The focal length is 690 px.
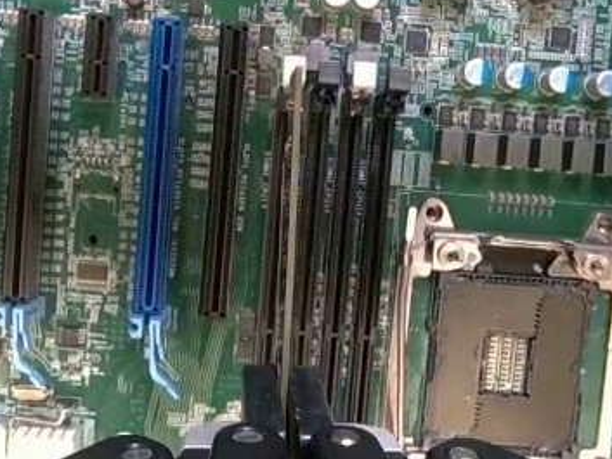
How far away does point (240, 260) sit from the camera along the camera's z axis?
217 mm

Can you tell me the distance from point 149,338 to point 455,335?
9.7cm

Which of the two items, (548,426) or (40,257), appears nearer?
(40,257)

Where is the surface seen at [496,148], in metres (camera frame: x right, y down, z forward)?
(0.058, -0.025, 0.217)

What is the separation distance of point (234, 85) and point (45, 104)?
0.189 feet

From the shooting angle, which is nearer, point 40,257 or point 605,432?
point 40,257

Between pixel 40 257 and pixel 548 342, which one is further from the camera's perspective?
pixel 548 342

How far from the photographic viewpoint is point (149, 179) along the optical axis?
0.204 metres

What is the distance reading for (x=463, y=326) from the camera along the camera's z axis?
22.7 cm

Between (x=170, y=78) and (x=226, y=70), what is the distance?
1.7 centimetres

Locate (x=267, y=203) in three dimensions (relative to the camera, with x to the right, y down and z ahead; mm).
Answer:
(-12, -8, 216)

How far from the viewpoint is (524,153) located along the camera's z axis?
218 mm

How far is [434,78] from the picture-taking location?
219 mm

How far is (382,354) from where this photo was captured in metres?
0.226

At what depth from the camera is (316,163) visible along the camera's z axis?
213mm

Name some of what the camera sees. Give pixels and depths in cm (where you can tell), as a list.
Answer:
- CPU socket (514,361): 23.2 cm
- ram (295,220)

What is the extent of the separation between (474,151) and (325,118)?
0.155ft

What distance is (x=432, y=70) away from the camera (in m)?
0.219
